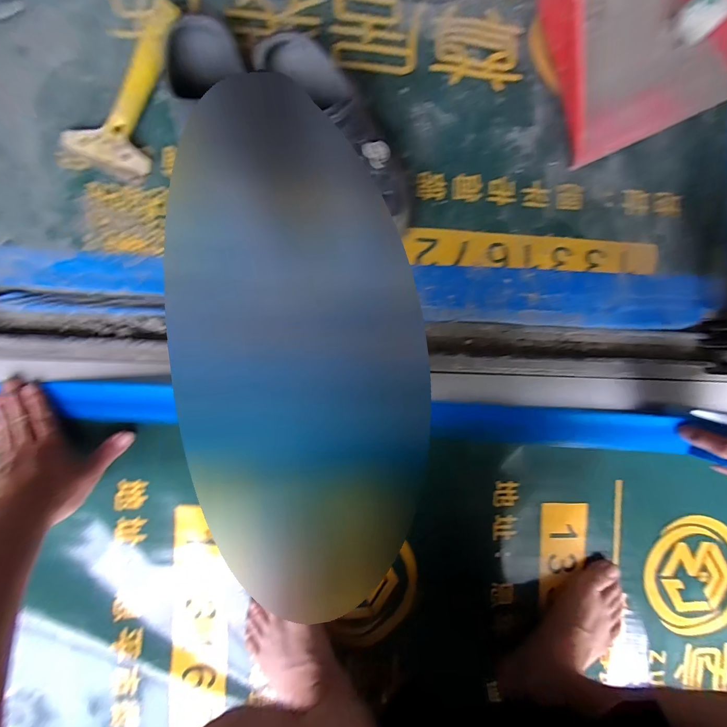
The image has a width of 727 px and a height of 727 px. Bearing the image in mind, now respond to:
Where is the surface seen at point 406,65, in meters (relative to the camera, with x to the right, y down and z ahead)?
(0.055, -0.377, 0.434)

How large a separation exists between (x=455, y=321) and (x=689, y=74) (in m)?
0.45

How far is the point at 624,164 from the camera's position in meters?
0.46

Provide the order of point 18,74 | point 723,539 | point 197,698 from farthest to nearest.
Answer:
point 723,539 → point 197,698 → point 18,74

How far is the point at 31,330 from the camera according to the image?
1.380ft

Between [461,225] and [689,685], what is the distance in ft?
2.39

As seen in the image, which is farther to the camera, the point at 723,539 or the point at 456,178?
the point at 723,539

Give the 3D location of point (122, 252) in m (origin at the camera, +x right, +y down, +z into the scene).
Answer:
(-0.281, -0.131, 0.414)

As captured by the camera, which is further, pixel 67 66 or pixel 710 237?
pixel 710 237

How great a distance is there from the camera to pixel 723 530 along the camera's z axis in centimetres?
49.9

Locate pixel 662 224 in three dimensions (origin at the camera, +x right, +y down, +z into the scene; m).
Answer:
(0.411, -0.192, 0.465)

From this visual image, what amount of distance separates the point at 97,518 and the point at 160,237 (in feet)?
1.30

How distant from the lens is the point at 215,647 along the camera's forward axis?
0.46m

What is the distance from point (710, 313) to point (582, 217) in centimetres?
22.4

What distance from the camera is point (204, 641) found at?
45.8 centimetres

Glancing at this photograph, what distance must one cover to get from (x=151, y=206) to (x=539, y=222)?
19.06 inches

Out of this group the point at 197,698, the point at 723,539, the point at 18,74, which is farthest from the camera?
the point at 723,539

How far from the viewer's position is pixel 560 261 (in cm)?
45.4

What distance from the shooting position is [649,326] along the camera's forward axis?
46.8cm

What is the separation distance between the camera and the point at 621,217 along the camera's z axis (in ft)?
1.51

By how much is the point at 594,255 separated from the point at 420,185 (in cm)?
25.1

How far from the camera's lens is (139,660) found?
446 mm

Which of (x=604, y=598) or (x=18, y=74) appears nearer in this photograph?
(x=18, y=74)
